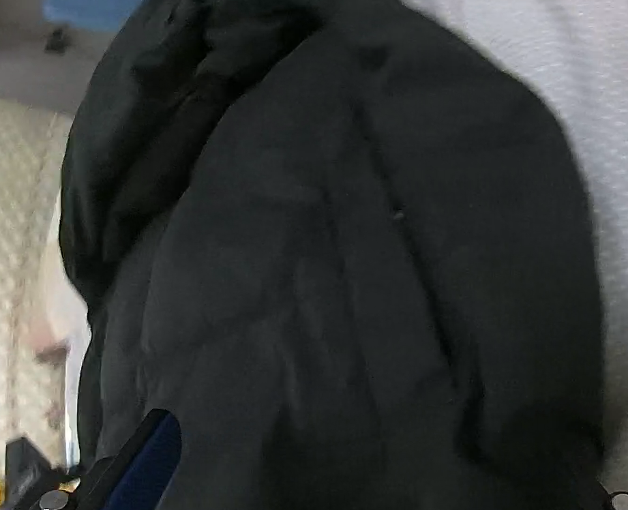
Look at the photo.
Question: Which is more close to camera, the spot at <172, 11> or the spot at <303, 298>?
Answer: the spot at <303, 298>

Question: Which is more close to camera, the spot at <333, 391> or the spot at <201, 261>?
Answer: the spot at <333, 391>

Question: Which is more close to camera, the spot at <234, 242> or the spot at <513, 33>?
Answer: the spot at <513, 33>

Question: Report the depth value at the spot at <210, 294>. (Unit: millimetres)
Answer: approx. 232 mm

